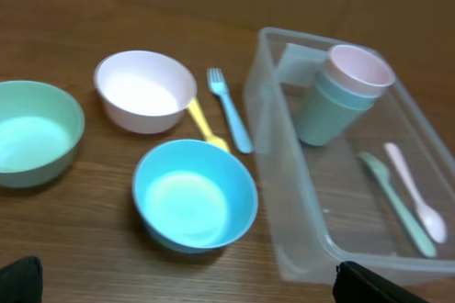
(1) Is the straight-line separation between the white spoon at x=432, y=220 and the gripper's fingertips more than 170 millimetres? Answer yes or no.
Solution: Yes
(2) With the pink cup at x=357, y=68 as the fixed target, is the blue bowl at x=195, y=193 moved down or up in the image?
Solution: Up
(3) Say left or right: where is the teal spoon at x=377, y=166 relative to the gripper in the picture?
Solution: Right
(4) From the camera's view, compared with the white spoon at x=432, y=220, is the pink cup at x=357, y=68 right or left?
Solution: Left
